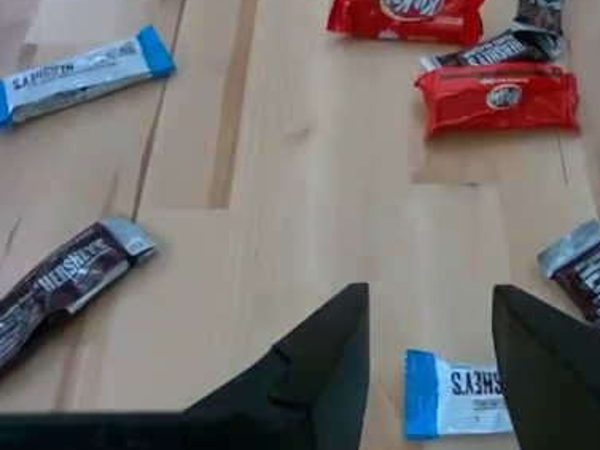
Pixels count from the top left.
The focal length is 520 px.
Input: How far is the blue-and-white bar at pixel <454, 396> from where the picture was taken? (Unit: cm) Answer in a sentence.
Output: The estimated depth of the blue-and-white bar at pixel <454, 396> from the camera is 18.8 centimeters.
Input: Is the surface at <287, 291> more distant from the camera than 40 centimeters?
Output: No.
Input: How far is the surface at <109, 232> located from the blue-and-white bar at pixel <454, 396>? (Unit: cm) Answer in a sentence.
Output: A string stretched from the surface at <109, 232> to the blue-and-white bar at pixel <454, 396> would measure 16.8 centimeters.
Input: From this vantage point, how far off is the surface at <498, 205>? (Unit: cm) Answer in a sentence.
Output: The surface at <498, 205> appears at a camera distance of 23.8 centimeters.
